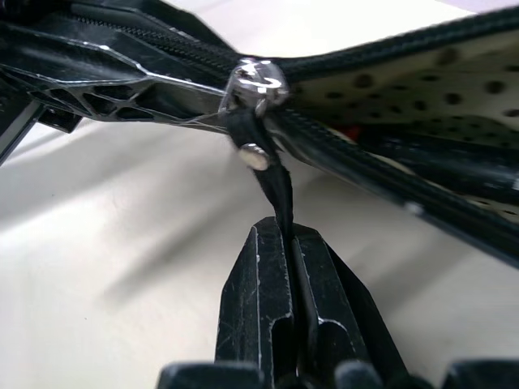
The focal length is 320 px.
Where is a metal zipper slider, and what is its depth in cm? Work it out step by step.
Location: (256, 84)
Edges: (226, 86), (289, 89)
Span in the image = sqrt((289 - 226)^2 + (89 - 86)^2) = 63 px
Physical span: about 1.2 cm
Depth = focal length * physical span / span in the image = 320 * 1.2 / 63 = 6.1 cm
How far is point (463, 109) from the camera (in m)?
0.066
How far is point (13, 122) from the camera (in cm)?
10.4
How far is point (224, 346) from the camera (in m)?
0.059
